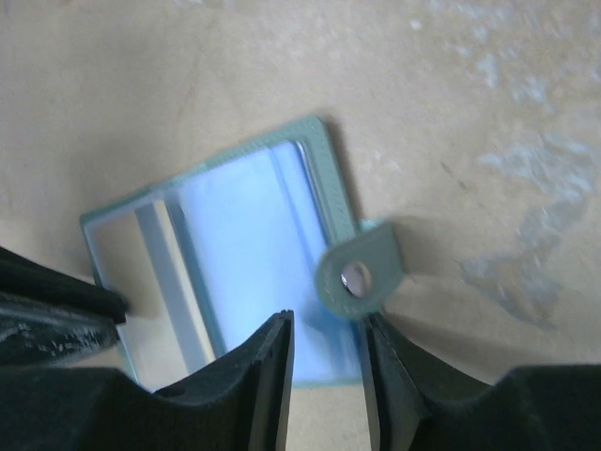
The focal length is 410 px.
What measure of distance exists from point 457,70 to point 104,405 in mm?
129

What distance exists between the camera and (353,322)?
0.151 m

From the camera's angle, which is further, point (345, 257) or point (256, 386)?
point (345, 257)

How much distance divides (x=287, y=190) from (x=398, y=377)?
0.084 meters

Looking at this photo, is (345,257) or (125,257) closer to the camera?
(345,257)

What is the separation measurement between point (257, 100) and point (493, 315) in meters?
0.121

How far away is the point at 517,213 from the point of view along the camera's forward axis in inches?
4.84

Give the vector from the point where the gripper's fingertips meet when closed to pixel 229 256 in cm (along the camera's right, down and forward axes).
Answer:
(-3.9, -2.4, 2.8)

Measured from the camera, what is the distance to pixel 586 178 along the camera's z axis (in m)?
0.112

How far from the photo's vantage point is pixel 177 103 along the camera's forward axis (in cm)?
19.1

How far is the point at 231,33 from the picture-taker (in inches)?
6.67

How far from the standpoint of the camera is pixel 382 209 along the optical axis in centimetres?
14.7

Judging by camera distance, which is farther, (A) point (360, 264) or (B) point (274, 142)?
(B) point (274, 142)

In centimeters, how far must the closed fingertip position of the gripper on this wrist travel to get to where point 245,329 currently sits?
4.6

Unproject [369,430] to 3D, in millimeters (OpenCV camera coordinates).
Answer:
(28, 82, 159)

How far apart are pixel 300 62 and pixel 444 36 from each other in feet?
0.177

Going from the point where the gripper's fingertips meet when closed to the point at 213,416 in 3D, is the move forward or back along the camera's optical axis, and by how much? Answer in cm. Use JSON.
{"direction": "back", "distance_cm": 8.4}

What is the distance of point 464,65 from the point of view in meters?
0.125

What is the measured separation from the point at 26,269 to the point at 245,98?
0.123 meters

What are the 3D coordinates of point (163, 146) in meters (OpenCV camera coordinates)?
(-0.064, -0.038, 0.199)

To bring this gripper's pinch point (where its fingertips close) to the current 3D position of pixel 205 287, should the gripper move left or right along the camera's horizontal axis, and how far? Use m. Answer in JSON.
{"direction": "left", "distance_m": 0.051}

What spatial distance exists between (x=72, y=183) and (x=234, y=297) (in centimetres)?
13.2

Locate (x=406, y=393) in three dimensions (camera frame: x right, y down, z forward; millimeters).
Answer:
(22, 34, 81)

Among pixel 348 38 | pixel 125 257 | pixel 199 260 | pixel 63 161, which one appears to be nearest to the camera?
pixel 348 38

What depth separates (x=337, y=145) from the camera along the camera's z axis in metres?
0.152

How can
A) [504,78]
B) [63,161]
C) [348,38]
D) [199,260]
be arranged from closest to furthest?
[504,78] → [348,38] → [199,260] → [63,161]

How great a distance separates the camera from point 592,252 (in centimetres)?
11.4
